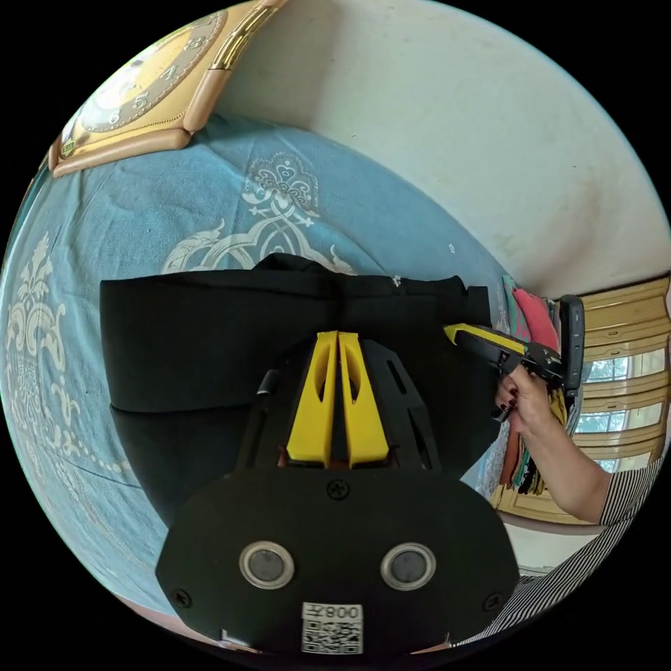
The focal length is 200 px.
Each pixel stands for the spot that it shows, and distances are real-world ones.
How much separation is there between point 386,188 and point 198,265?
1.141ft

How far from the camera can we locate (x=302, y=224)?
0.705 feet

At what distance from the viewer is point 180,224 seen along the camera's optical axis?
14.7 centimetres

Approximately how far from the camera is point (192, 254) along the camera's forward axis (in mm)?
155

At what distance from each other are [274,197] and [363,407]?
0.26 m

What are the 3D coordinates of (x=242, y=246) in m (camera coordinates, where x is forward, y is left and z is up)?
(0.181, 0.100, 0.100)

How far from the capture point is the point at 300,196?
0.22 metres

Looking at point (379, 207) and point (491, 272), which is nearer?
point (379, 207)

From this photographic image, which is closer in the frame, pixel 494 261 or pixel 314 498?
pixel 314 498

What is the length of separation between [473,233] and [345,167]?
1.621ft

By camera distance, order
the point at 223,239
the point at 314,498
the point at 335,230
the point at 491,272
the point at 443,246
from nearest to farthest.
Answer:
the point at 314,498, the point at 223,239, the point at 335,230, the point at 443,246, the point at 491,272

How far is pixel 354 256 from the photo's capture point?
246mm

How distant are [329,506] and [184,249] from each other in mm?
234

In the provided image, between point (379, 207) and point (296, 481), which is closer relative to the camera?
point (296, 481)

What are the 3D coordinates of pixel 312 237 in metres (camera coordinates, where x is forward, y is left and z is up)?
(0.219, 0.030, 0.125)

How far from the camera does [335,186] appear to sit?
0.802 ft

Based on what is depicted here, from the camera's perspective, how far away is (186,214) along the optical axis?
0.15 metres

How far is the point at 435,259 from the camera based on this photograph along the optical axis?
0.34 meters

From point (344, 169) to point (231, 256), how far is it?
0.25 m

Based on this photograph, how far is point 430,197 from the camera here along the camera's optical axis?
0.38 metres

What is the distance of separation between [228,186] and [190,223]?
69 millimetres

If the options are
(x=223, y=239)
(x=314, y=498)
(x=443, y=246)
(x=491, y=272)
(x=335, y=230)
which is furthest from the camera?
(x=491, y=272)

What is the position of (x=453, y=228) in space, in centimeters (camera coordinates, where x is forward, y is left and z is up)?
(41.3, -30.9, 29.7)
